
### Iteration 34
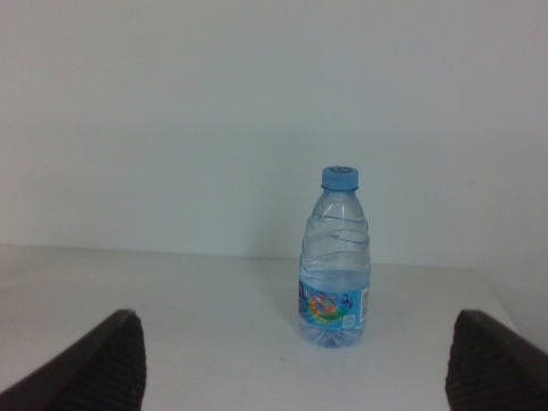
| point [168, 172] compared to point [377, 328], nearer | point [377, 328] |
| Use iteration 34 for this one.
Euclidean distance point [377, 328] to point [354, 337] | 5.0 cm |

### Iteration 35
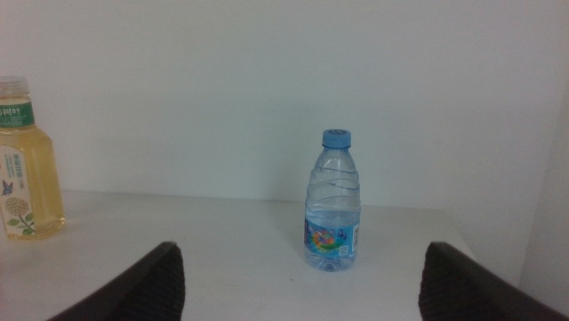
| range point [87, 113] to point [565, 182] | 74.2 cm |

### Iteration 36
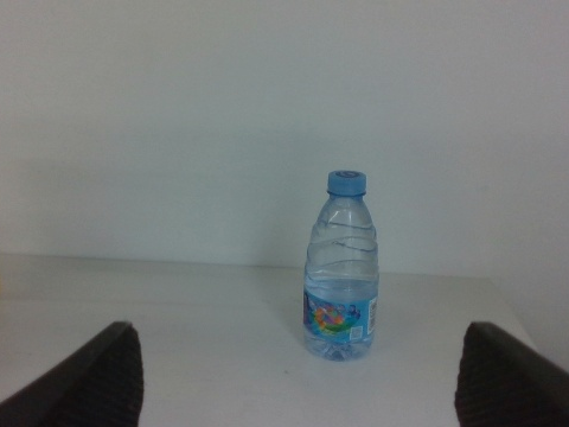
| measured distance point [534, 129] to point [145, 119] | 44.4 cm |

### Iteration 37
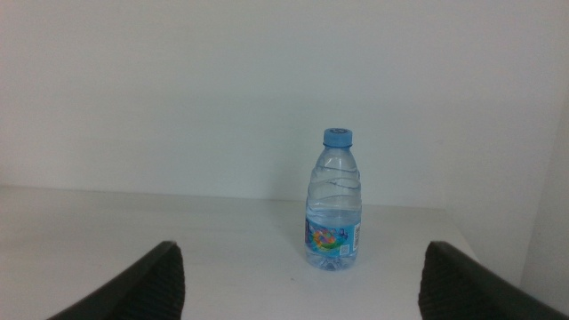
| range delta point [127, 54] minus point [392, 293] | 17.3 cm |
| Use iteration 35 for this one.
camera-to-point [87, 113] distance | 66.1 cm |
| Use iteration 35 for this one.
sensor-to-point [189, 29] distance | 60.2 cm |
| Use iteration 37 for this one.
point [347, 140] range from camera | 44.0 cm |
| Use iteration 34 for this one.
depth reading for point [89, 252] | 67.7 cm |
